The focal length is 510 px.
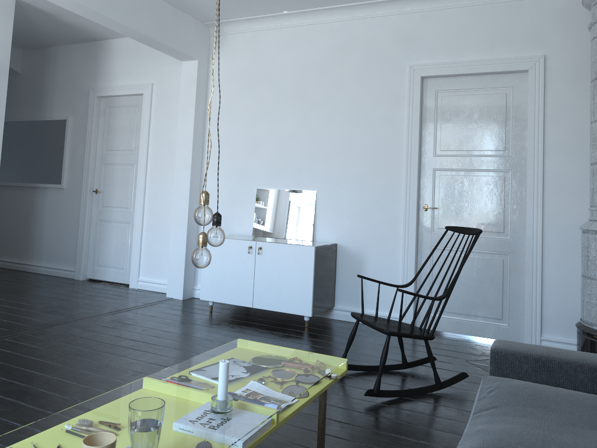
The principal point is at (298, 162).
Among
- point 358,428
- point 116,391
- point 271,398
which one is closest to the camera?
point 358,428

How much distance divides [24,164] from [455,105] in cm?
580

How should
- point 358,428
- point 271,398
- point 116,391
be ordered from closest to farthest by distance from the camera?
1. point 358,428
2. point 116,391
3. point 271,398

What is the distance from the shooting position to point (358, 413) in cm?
277

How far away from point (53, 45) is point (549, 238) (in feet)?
21.4

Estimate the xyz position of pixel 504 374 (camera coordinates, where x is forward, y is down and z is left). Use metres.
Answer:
(2.37, 0.98, -0.95)

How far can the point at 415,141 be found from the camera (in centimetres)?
479

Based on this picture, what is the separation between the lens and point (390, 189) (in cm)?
488

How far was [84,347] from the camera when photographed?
3.70 meters

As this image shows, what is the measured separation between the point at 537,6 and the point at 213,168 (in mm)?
3609

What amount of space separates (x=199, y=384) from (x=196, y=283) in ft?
7.91

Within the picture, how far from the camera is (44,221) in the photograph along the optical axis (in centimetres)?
689

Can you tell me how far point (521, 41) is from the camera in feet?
14.7

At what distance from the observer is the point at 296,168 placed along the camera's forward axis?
17.5 ft

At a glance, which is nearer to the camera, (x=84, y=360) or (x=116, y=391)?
(x=84, y=360)

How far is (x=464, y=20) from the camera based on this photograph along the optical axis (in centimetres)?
472

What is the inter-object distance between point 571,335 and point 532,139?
162 cm

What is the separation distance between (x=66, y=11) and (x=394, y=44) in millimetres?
3622

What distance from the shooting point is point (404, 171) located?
4.81 meters

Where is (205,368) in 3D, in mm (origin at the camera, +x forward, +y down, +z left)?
(7039, 2825, 1275)

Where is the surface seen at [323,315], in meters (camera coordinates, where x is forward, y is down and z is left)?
(5.03, 1.50, -0.25)

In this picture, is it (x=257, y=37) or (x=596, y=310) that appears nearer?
(x=596, y=310)

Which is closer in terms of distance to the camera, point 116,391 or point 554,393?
point 554,393
